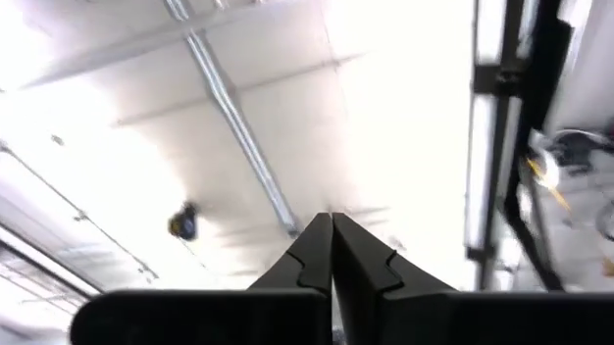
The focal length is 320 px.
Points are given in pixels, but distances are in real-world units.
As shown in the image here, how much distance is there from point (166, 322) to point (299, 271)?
1.32 inches

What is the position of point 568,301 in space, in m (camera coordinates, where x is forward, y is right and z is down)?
(0.035, 0.029, 0.014)

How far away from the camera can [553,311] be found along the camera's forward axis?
1.37 inches

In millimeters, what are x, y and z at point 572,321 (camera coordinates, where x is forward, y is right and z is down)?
(35, 30, 17)

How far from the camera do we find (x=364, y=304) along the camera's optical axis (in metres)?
0.068

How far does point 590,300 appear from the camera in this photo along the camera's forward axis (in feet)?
0.113

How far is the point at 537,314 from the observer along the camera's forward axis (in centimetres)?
3.5

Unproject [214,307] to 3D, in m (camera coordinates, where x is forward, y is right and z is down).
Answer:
(0.034, -0.010, 0.015)

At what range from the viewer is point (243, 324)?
1.41 inches

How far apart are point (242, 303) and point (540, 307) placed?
0.033 metres

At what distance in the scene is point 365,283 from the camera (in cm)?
6.6

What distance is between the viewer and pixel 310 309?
0.034 m

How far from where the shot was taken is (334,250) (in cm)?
8.7

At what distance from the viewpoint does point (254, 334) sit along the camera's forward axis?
36mm
